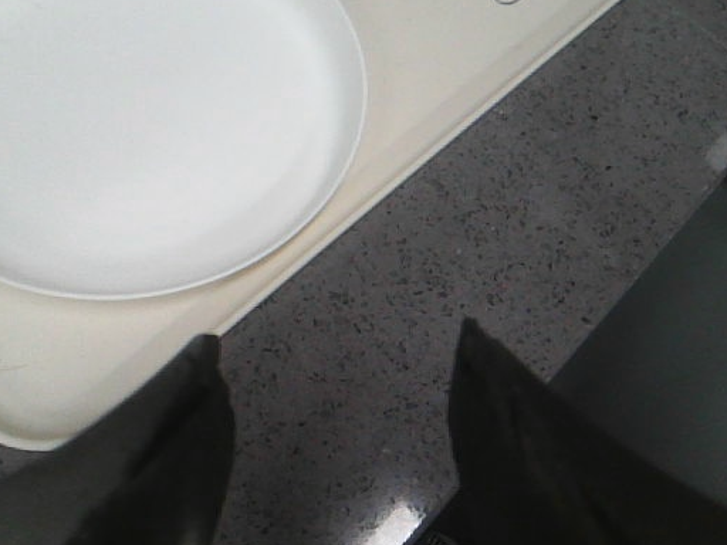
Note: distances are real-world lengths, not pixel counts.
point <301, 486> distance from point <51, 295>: 11 centimeters
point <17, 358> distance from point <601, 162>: 24 centimeters
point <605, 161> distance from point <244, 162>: 16 centimeters
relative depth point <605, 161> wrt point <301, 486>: 6 centimeters
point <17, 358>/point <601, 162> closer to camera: Point <17, 358>
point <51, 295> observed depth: 25 centimeters
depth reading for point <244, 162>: 28 centimeters
